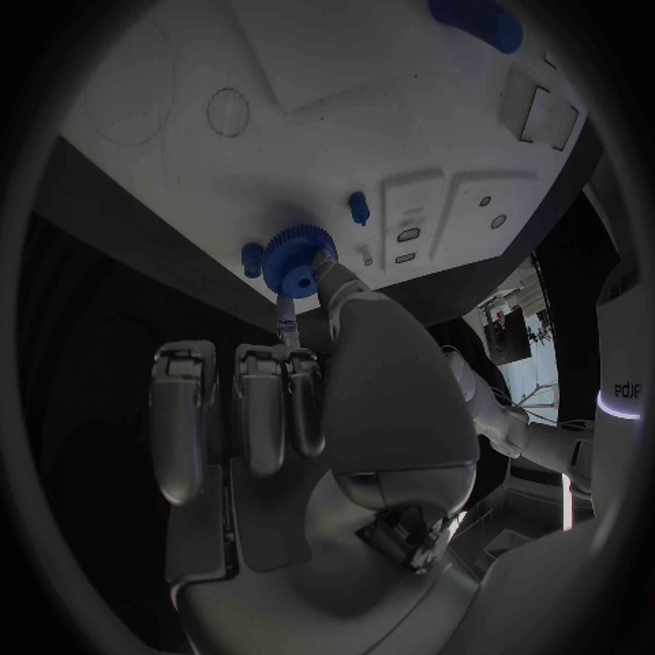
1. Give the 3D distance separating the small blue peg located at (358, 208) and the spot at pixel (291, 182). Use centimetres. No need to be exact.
Somewhere around 5 cm.
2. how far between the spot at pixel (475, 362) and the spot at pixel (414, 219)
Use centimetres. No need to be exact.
Around 150 cm, point to point.
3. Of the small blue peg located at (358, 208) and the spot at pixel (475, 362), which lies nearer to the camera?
It's the small blue peg located at (358, 208).
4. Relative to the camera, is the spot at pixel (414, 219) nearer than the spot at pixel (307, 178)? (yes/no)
no
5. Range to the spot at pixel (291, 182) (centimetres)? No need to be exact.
About 11 cm from the camera.
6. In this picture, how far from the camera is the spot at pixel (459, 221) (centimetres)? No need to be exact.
Depth: 15 cm.
